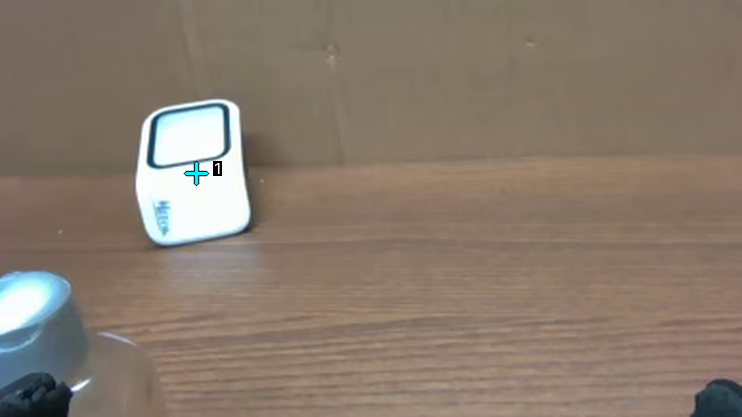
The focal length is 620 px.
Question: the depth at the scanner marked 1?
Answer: about 20.4 in

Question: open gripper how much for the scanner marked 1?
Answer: about 3.5 in

